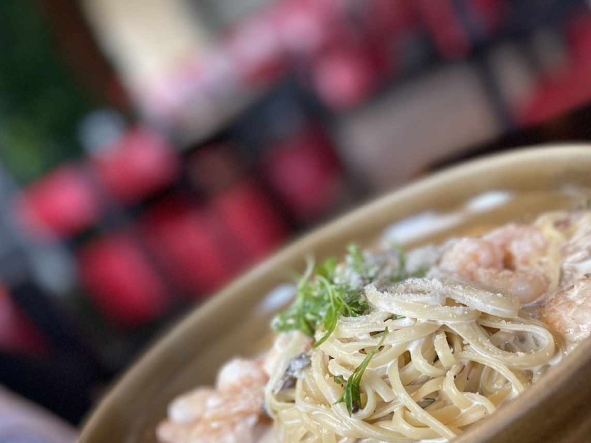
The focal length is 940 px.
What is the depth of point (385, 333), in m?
0.288
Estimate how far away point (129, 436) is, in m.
0.342
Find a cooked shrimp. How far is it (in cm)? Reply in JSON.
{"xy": [217, 416], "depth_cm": 32.0}
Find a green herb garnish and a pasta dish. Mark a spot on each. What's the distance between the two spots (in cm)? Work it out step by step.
Green herb garnish: at (335, 292), depth ≈ 30.4 cm
Pasta dish: at (394, 364), depth ≈ 28.7 cm
Difference in the image plane ≈ 2.9 cm
Depth difference = 30.4 - 28.7 = 1.7 cm
Distance = √(difference in the image plane² + depth difference²) = √(2.9² + 1.7²) = 3.4 cm
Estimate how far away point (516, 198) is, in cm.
35.8
